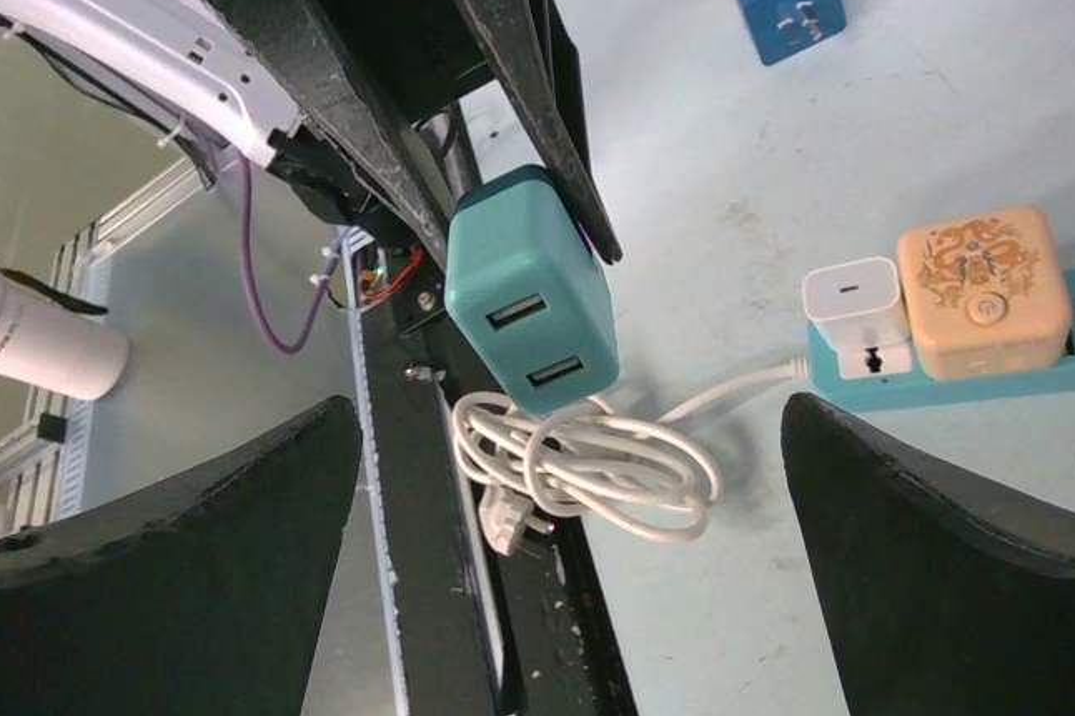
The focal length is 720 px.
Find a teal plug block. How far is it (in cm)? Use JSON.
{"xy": [528, 290], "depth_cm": 14.3}
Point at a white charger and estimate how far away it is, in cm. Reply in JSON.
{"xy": [852, 295], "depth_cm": 32.8}
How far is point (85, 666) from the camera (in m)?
0.068
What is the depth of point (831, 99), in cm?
46.6
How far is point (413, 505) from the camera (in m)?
0.482
